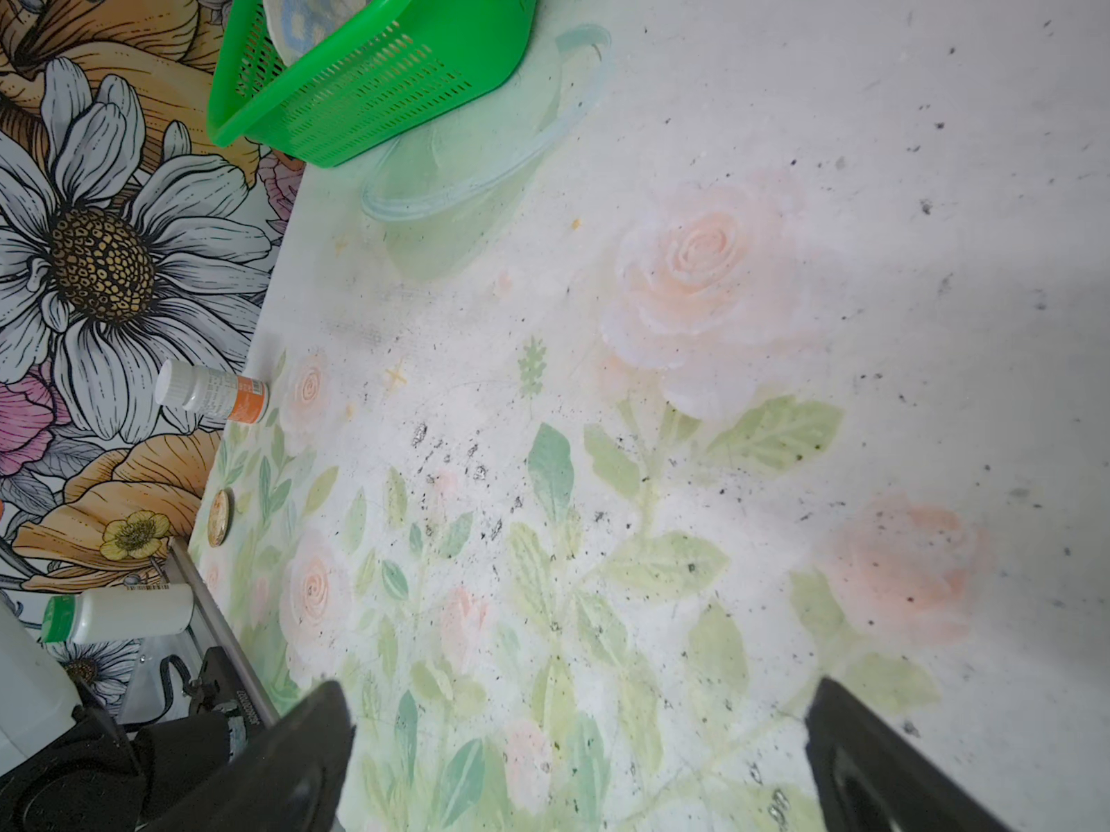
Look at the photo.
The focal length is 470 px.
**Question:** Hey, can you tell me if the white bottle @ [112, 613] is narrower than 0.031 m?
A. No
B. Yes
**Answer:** A

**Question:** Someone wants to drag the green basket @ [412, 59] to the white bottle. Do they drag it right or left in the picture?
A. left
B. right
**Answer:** A

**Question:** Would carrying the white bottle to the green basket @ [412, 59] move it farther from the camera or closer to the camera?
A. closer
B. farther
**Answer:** A

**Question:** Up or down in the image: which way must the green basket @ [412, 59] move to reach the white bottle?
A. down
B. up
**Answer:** A

